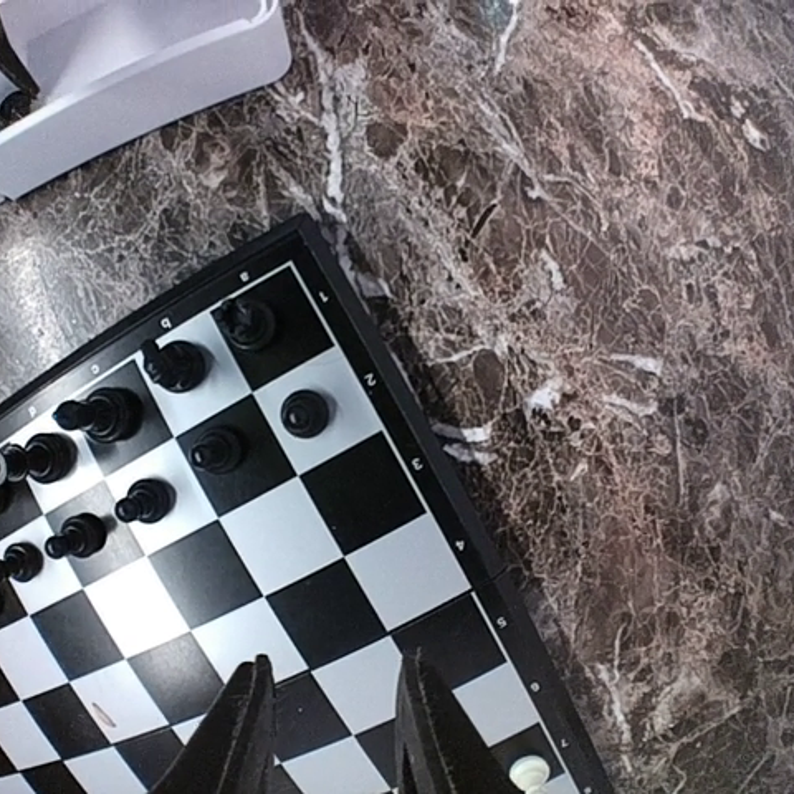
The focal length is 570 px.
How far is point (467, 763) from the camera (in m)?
0.061
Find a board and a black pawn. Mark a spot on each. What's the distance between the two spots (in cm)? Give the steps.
Board: pixel (339, 554), depth ≈ 18.6 cm
Black pawn: pixel (148, 503), depth ≈ 18.2 cm
Gap in the image plane ≈ 6.7 cm
Depth gap = 18.6 − 18.2 = 0.4 cm
Straight-line distance = √(gap in the image plane² + depth gap²) = √(6.7² + 0.4²) = 6.7 cm
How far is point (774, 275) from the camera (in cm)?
19.0
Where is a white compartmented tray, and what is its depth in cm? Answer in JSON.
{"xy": [153, 73], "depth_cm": 16.9}
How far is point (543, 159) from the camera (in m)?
0.197
